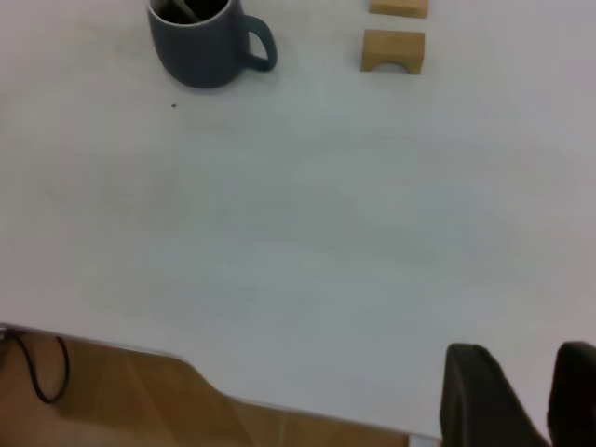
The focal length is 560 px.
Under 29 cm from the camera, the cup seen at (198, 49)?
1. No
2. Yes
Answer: 1. No
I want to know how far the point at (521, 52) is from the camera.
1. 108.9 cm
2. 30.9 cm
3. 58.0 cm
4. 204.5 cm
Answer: 3. 58.0 cm
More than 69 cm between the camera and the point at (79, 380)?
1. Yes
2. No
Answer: 1. Yes
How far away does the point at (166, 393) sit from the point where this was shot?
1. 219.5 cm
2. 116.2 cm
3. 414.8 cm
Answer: 2. 116.2 cm
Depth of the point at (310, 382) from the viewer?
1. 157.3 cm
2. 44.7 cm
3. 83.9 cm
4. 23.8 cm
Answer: 2. 44.7 cm
